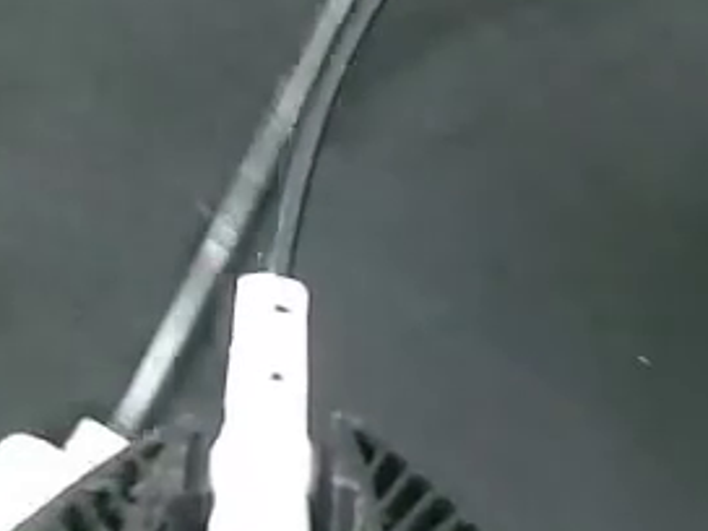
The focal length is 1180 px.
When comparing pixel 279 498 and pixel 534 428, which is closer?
pixel 279 498

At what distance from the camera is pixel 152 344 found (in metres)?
0.212

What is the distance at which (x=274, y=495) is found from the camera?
12.3cm

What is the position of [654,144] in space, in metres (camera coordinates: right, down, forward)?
(0.054, -0.022, 0.214)

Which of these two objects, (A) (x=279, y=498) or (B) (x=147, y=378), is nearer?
(A) (x=279, y=498)

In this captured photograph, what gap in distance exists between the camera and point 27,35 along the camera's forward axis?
0.723 feet

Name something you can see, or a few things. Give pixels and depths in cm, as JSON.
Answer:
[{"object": "small white two-prong plug", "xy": [266, 363], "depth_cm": 13.2}]

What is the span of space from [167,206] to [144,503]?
0.108 m

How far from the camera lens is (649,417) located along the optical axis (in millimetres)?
207

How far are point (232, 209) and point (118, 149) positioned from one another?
0.95 inches

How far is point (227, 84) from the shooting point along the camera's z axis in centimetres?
21.8

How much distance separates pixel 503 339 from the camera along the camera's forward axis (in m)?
0.210

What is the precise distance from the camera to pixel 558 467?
206 millimetres

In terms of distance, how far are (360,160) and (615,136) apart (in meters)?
0.046

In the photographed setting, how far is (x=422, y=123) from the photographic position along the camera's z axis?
0.215 meters

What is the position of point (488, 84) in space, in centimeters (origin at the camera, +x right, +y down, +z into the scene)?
(2.4, -3.3, 21.6)
